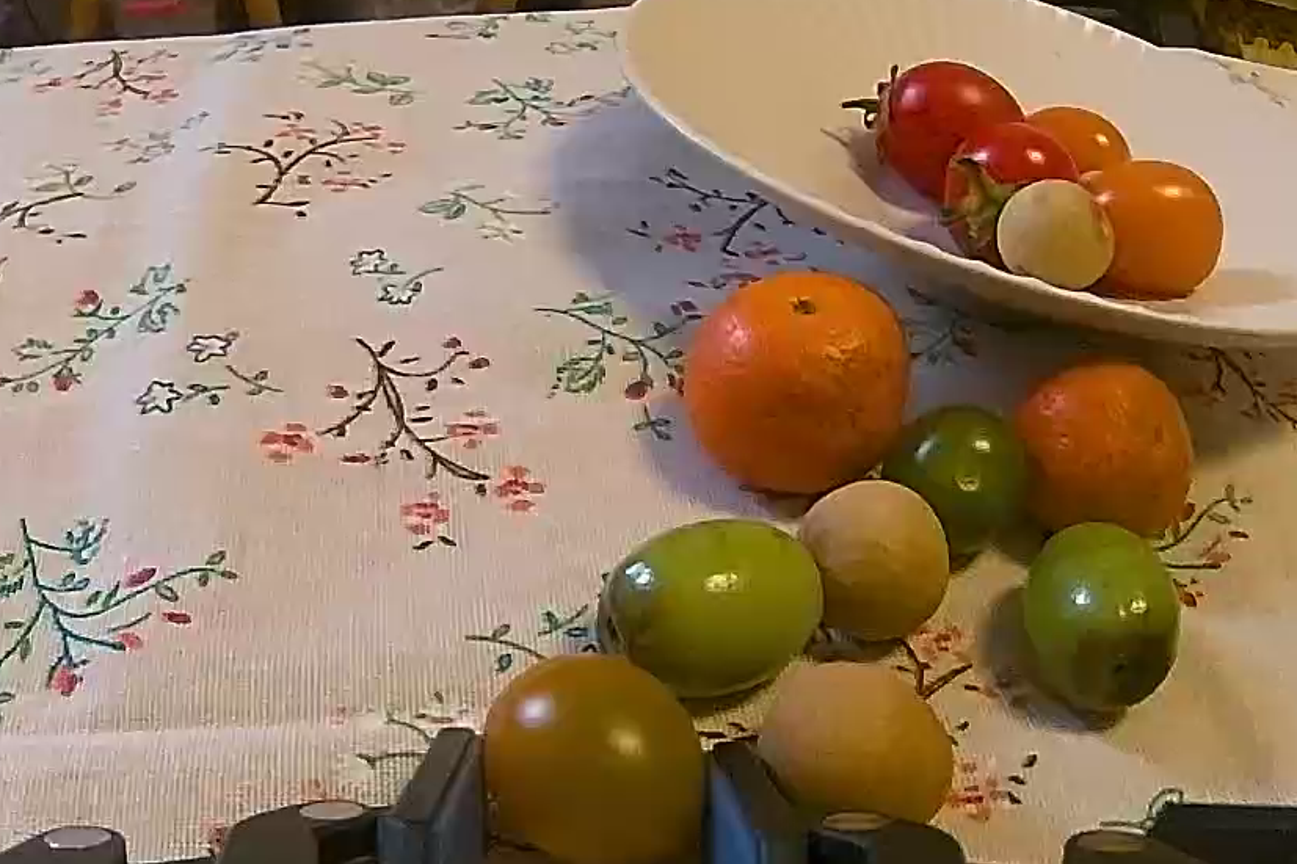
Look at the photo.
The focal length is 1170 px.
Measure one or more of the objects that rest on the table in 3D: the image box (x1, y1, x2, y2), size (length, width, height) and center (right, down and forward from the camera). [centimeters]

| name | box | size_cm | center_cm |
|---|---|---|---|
| green cherry tomato | [1023, 524, 1181, 717] | [2.7, 2.4, 2.1] | [7.5, 3.2, 18.5] |

